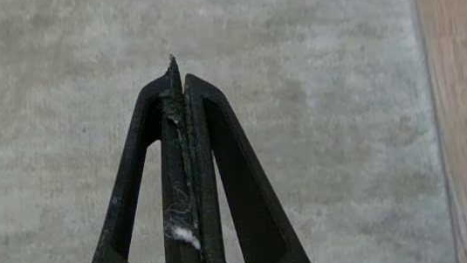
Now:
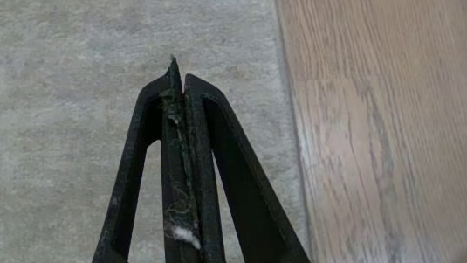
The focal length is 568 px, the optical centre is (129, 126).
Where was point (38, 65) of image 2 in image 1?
[156, 20]
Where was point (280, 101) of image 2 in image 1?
[415, 60]
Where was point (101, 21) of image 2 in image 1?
out of view
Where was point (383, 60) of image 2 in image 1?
out of view
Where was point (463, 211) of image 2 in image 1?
out of view
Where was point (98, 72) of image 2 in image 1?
[220, 29]
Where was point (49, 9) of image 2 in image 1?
out of view
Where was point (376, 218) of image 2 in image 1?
out of view
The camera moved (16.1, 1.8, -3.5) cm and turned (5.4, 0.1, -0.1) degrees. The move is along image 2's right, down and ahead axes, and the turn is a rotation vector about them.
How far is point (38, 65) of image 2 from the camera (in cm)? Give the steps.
Match in image 1: (156, 20)
Lens distortion: small
Without the rotation = (156, 20) rotated by (-5.4, -0.1, 0.1) degrees = (155, 75)
Disparity in x = 155 - 38 = 117 px
Pixels from centre = 155 - 129 = 26 px
Depth = (focal length × move right - pixels from centre × move ahead) / disparity = (568 × 16.1 - 26 × (-3.5)) / 117 = (9144.8 - (-91)) / 117 = 9235.8 / 117 = 78.9 cm
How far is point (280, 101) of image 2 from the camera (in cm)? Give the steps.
Match in image 1: (415, 60)
Lens distortion: small
Without the rotation = (415, 60) rotated by (-5.4, -0.1, 0.1) degrees = (412, 114)
Disparity in x = 412 - 280 = 132 px
Pixels from centre = 412 - 129 = 283 px
Depth = (focal length × move right - pixels from centre × move ahead) / disparity = (568 × 16.1 - 283 × (-3.5)) / 132 = (9144.8 - (-990.5)) / 132 = 10135.3 / 132 = 76.8 cm
